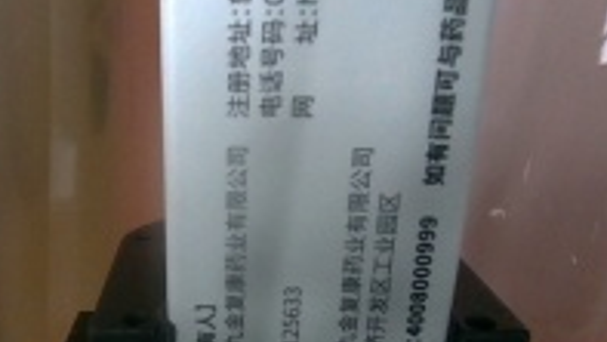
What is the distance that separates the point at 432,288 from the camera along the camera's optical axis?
0.074 m

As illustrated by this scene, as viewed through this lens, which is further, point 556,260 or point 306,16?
point 556,260

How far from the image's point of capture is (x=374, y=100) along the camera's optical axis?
0.068 metres

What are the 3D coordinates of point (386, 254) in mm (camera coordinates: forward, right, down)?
(72, 9, 9)

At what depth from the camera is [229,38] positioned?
65 mm

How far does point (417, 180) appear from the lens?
7.0 centimetres

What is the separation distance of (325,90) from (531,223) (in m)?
0.162

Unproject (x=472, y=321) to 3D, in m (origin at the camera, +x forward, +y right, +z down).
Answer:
(0.081, 0.020, 0.018)

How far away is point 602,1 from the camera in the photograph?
0.194 m

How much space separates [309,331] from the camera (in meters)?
0.074

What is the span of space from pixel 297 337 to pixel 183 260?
0.051ft

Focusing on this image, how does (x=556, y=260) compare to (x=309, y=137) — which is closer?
(x=309, y=137)

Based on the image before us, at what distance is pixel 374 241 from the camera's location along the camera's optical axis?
0.072 metres

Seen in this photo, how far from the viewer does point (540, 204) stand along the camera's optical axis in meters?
0.211

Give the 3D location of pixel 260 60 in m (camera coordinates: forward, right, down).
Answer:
(0.066, -0.004, -0.010)

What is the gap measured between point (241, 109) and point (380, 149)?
0.047ft

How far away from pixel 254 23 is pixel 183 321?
0.106ft

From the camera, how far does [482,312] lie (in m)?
0.082

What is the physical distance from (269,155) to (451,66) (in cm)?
1.9

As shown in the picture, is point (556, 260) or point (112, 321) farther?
point (556, 260)
